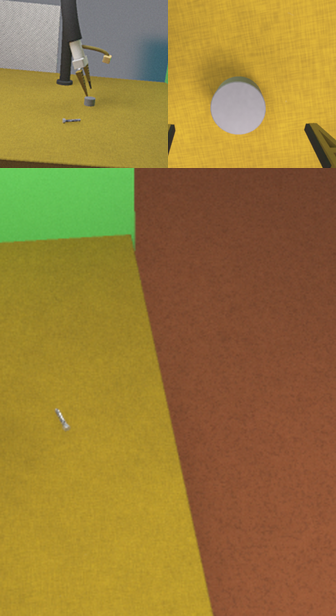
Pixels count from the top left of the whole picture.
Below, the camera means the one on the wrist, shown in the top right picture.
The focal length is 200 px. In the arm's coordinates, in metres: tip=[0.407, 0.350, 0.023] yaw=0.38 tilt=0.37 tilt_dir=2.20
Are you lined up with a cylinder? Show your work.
Cylinder: at (238, 106)
Where the gripper would land: (240, 115)
Error right in the picture ≈ -0.002 m
Error up in the picture ≈ 0.007 m
Picture right, in the arm's axes = (cos(yaw), sin(yaw)) = (cos(0.38), sin(0.38)) = (0.929, 0.371)
Picture up, in the arm's axes = (-sin(yaw), cos(yaw)) = (-0.371, 0.929)
Move = error right · picture right + error up · picture up = -0.002 · (0.929, 0.371) + 0.007 · (-0.371, 0.929) = (-0.004, 0.006) m
Target = tip + move = (0.407, 0.350) + (-0.004, 0.006) = (0.403, 0.356) m
Distance to move = √((-0.004)² + 0.006²) = 0.007 m
Lined up (within 0.02 m)? 0.007 < 0.02, so yes
